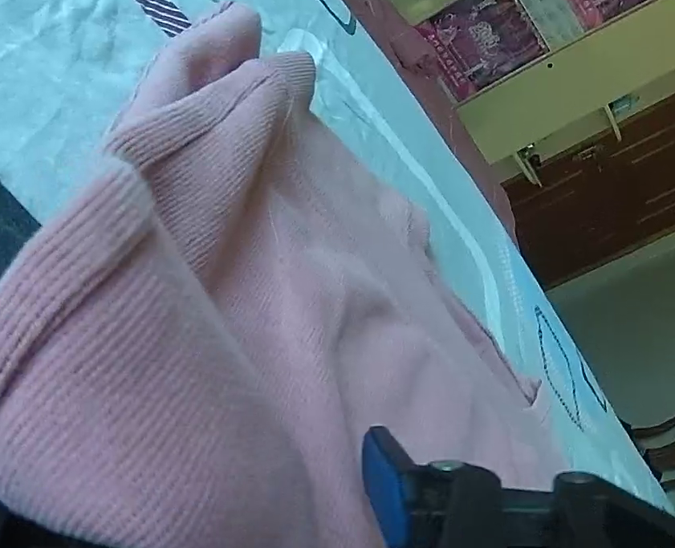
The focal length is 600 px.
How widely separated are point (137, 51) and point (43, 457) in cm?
17.2

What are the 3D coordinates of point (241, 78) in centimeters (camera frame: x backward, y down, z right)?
(-19.5, -6.7, -3.2)

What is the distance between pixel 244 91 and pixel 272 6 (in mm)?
175

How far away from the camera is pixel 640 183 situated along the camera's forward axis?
3.15m

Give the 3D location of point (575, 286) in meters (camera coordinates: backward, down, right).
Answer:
(-3.639, 0.071, 1.531)

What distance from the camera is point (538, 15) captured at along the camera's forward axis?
2.23 m

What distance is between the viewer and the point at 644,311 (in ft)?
10.44

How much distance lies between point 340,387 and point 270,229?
0.182 ft

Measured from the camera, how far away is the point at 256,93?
0.19 m

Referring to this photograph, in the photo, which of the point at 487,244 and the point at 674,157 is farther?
the point at 674,157

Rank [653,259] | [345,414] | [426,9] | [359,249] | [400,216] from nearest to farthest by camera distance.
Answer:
[345,414], [359,249], [400,216], [426,9], [653,259]

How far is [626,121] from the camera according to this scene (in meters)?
2.91

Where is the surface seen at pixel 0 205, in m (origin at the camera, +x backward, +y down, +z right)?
(-0.123, -0.017, -0.078)

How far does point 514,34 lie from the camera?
2299 mm

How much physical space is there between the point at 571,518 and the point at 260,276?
4.69 inches

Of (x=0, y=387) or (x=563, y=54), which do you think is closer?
(x=0, y=387)

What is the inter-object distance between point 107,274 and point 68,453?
0.089 feet

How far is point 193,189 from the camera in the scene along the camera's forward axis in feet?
0.50

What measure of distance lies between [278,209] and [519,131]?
2.60 meters

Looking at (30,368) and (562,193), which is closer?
(30,368)

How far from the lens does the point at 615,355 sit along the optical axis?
121.99 inches

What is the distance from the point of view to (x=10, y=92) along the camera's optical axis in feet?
0.46

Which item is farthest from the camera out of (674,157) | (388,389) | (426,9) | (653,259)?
(653,259)
